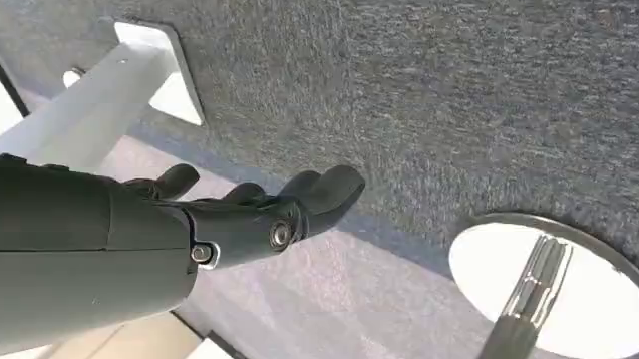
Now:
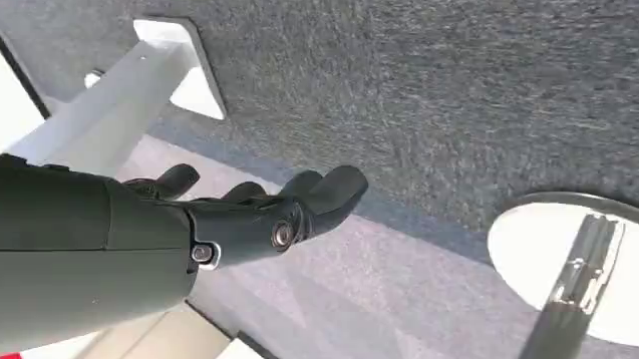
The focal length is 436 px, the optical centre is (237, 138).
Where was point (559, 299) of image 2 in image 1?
[511, 313]
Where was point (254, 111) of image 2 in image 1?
[231, 119]
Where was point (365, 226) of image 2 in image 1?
[336, 235]
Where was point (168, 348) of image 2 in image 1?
[138, 347]
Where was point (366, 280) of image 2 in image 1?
[335, 287]
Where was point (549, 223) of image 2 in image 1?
[505, 241]
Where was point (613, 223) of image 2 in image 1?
[562, 245]
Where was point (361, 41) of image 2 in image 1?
[337, 60]
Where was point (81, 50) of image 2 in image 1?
[61, 47]
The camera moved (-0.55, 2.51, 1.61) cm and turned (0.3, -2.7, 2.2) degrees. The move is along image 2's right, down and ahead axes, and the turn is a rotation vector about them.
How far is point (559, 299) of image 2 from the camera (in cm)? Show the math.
Match in image 1: (511, 313)
Lens distortion: small
Corrected for the turn = (511, 313) rotated by (-0.3, 2.7, -2.2) degrees = (548, 310)
Parallax in x = 548 - 559 = -11 px
Pixels from centre = 548 - 237 = 311 px
Depth = (focal length · move right - pixels from centre · move ahead) / parallax = (436 · (-0.55) - 311 · 1.61) / (-11) = (-239.8 - 500.71) / (-11) = -740.51 / (-11) = 67.3 cm
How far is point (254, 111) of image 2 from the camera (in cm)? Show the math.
Match in image 1: (231, 119)
Lens distortion: small
Corrected for the turn = (231, 119) rotated by (-0.3, 2.7, -2.2) degrees = (251, 121)
Parallax in y = 121 - 111 = 10 px
Pixels from centre = 121 - 138 = -17 px
Depth = (focal length · move down - pixels from centre · move ahead) / parallax = (436 · 2.51 - (-17) · 1.61) / 10 = (1094.36 - (-27.37)) / 10 = 1121.73 / 10 = 112.2 cm
